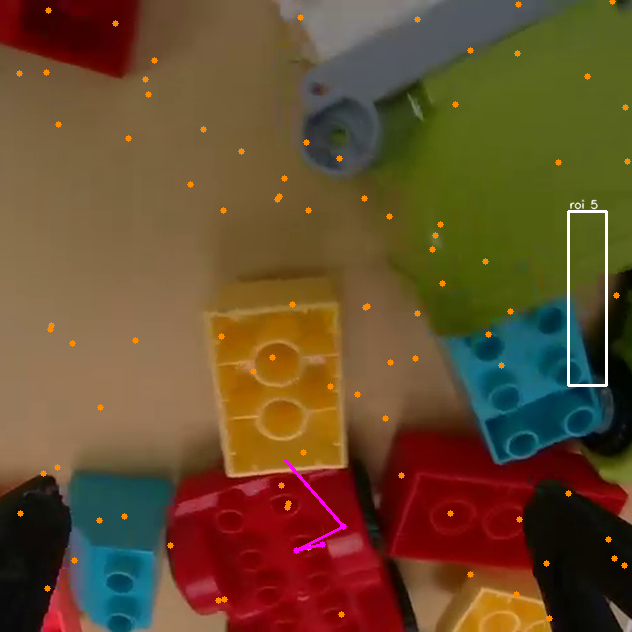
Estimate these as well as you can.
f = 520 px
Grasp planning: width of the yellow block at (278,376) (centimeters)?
3
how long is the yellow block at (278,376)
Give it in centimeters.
5
